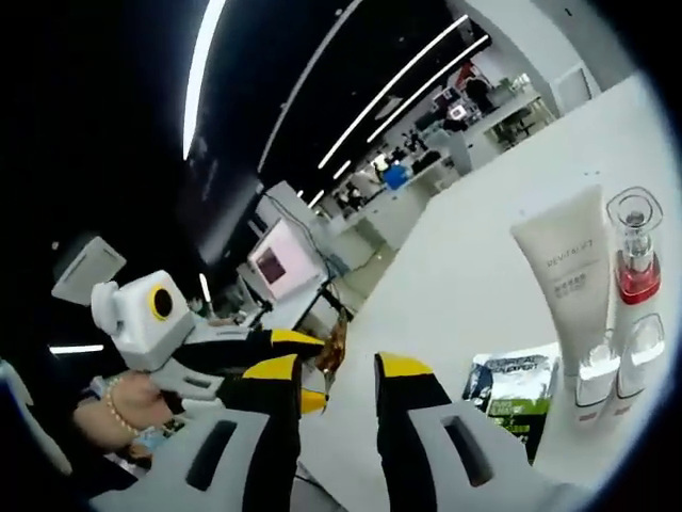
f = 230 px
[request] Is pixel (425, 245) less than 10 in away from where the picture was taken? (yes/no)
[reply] No
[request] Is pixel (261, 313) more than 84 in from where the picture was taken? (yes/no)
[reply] No
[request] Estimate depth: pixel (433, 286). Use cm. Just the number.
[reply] 46.9
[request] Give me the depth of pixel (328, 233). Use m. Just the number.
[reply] 3.819
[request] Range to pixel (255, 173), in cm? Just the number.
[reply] 52.1
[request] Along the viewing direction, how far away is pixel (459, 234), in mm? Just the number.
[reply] 552
